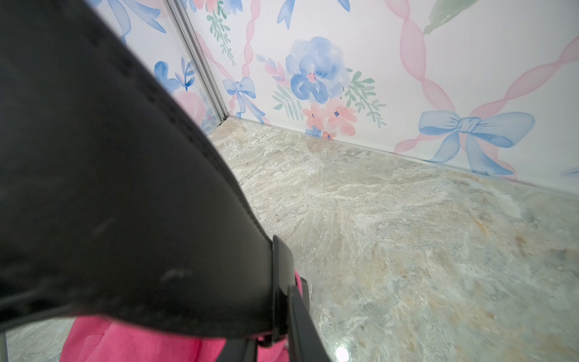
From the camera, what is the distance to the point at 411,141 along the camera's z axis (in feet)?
1.424

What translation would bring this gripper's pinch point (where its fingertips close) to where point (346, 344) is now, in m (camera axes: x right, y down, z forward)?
(0.090, 0.148, 0.170)

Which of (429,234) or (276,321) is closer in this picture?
(276,321)

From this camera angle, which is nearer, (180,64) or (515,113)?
(515,113)

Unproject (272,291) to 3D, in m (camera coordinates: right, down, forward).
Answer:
(-0.002, 0.042, 0.083)

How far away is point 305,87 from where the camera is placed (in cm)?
50.1

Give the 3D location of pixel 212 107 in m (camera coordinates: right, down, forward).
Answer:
(-0.238, -0.251, 0.744)

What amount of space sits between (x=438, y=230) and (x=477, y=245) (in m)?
0.049

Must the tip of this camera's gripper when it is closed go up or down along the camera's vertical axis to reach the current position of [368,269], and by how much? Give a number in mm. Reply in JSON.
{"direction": "down", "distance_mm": 77}

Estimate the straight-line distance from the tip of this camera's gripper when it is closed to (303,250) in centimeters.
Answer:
27.1

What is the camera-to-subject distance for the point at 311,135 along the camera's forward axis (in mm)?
549

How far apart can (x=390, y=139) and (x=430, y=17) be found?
0.212 metres

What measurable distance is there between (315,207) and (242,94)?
441 millimetres

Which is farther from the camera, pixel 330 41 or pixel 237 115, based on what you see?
pixel 237 115

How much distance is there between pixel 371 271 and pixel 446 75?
1.050ft

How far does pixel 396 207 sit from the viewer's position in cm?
36.7

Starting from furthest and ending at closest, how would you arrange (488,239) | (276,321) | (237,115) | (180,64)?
(237,115) > (180,64) > (488,239) > (276,321)

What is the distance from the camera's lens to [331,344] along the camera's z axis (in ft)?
0.881

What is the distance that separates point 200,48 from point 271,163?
1.387ft

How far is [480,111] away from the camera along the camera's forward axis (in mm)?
336

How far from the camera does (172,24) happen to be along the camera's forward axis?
0.579 metres

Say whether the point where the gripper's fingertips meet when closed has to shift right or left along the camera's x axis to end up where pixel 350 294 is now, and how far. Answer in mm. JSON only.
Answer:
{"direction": "right", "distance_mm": 107}

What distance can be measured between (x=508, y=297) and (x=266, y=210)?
36.9 centimetres

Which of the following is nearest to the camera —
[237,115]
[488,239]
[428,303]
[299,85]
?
[428,303]

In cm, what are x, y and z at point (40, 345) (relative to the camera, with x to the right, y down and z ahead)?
(-41.5, 27.0, 35.6)

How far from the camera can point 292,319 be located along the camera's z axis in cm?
7.1

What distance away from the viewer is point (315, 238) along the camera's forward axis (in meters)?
0.363
